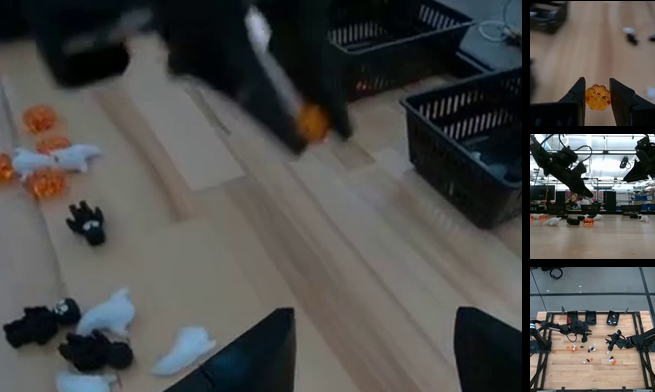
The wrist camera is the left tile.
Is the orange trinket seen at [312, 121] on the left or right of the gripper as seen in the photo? left
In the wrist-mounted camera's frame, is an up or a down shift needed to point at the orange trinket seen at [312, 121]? up
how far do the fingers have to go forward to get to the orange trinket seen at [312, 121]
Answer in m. 0.154
